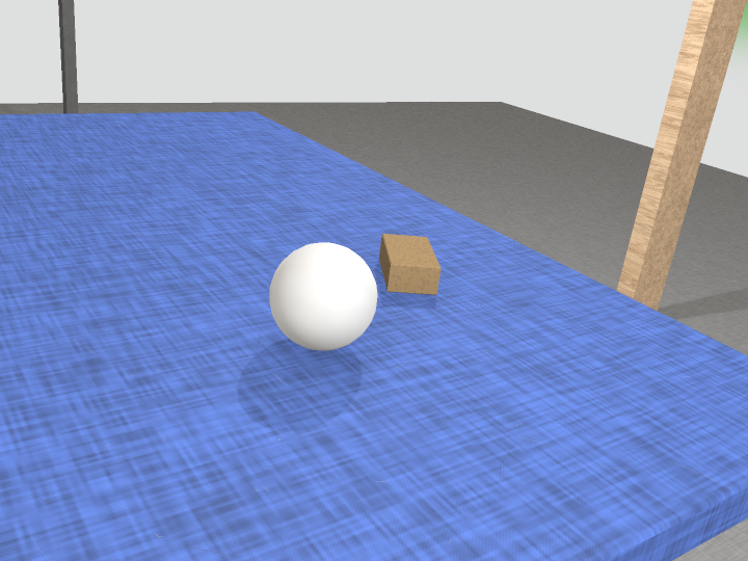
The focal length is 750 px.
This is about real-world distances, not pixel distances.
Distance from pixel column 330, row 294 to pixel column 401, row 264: 0.135 m
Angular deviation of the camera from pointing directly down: 67 degrees
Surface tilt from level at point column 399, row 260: 2 degrees
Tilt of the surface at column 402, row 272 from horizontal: 90 degrees
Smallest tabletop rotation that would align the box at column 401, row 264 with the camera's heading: 8 degrees
